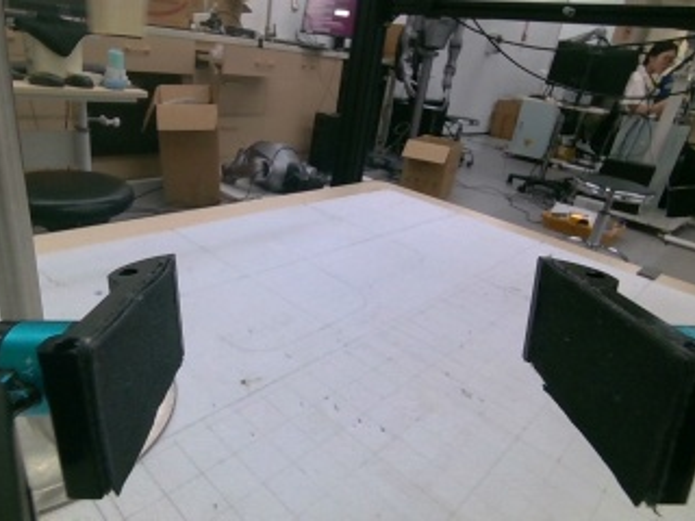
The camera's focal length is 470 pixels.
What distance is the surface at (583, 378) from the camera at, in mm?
86 millimeters
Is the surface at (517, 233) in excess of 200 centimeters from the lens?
no
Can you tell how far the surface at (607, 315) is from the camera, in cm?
8.1 centimeters
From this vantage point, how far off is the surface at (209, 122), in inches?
84.8 inches
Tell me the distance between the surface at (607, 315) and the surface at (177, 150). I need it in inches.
94.0 inches
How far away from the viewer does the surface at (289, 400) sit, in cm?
28.4 centimeters
